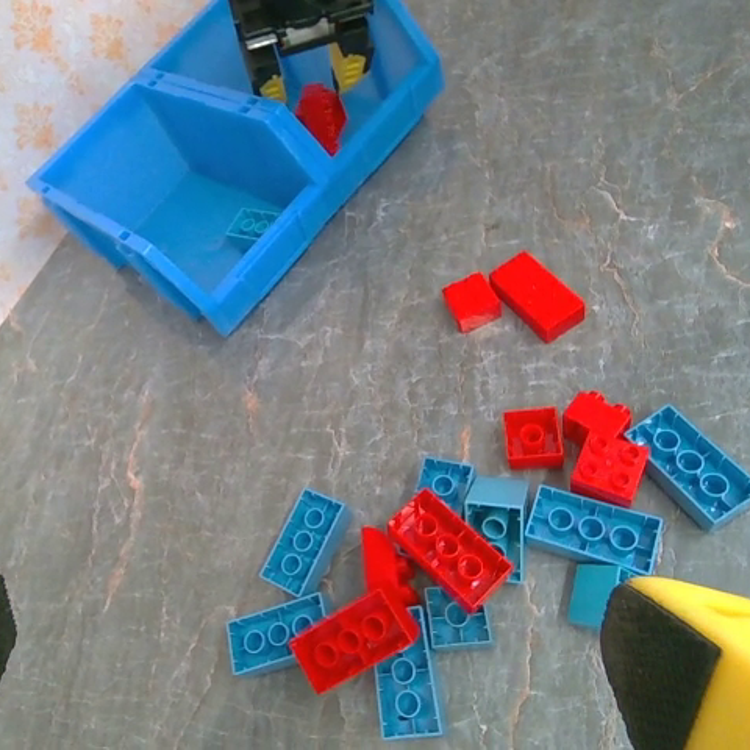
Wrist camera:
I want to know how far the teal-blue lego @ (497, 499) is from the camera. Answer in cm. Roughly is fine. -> It's roughly 34 cm from the lens.
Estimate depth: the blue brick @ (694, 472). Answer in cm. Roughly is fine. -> The depth is 33 cm.
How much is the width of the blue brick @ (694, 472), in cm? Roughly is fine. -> 4 cm wide.
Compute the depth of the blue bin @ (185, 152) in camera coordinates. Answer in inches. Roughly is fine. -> Roughly 25 in.
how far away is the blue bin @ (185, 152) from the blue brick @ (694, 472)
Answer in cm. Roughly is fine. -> Around 54 cm, point to point.
